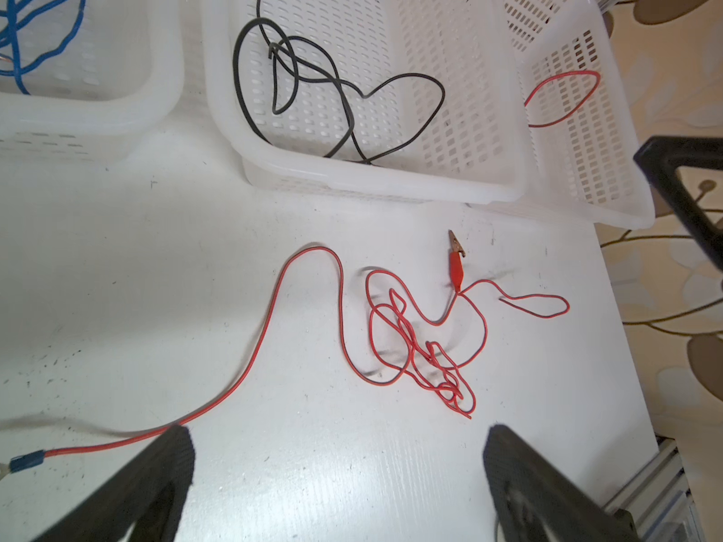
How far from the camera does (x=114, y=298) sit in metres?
0.189

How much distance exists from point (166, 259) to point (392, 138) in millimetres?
256

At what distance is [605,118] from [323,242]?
45.3 cm

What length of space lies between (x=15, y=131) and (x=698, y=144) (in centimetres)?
32.6

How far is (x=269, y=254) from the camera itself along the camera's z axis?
0.249m

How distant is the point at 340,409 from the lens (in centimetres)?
25.5

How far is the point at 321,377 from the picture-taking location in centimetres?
25.2

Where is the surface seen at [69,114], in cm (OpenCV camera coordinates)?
(-11.6, -5.8, 11.2)

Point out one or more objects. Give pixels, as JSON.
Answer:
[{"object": "tangled red cable", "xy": [419, 338]}]

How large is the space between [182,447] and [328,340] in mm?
178

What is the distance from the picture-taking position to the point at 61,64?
0.635ft

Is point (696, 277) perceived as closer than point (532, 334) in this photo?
No

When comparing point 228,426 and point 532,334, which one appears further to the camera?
point 532,334

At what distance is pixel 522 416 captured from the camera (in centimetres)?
36.8

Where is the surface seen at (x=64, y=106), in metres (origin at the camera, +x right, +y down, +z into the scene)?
(-0.118, -0.061, 0.111)

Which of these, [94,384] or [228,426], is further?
[228,426]

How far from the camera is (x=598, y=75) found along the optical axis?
0.460 m

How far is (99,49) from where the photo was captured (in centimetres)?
20.7
